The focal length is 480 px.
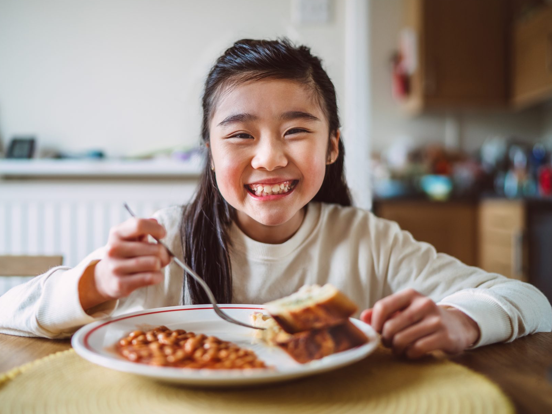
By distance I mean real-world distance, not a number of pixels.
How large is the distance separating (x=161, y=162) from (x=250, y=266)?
4.04ft

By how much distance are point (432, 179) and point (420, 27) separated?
3.34 ft

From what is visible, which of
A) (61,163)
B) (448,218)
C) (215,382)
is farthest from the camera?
(448,218)

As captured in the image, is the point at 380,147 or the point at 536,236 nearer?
the point at 536,236

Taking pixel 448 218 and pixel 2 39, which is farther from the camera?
pixel 448 218

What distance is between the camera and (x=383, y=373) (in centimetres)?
55

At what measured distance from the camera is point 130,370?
0.46 metres

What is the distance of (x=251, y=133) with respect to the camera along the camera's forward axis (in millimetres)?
883

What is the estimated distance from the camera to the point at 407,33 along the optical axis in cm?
344

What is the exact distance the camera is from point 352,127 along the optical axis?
84.9 inches

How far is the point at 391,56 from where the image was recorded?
11.9ft

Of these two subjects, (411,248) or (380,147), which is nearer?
(411,248)

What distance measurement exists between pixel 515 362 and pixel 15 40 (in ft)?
7.74

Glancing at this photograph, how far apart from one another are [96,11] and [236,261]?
5.59 feet

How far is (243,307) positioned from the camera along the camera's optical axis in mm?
747

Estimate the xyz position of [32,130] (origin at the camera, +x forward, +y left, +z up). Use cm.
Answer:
(219, 113, 36)

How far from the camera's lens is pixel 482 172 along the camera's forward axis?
136 inches

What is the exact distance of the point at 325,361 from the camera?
496 millimetres

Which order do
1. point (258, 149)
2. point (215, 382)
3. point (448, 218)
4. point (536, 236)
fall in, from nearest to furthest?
point (215, 382) → point (258, 149) → point (536, 236) → point (448, 218)

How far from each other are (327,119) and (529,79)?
2.50 meters

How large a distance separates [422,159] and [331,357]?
10.8ft

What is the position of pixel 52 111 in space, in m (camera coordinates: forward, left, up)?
(2.19, 1.04, 0.45)

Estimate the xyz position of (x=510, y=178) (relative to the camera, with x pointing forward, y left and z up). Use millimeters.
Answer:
(3221, -1545, 188)
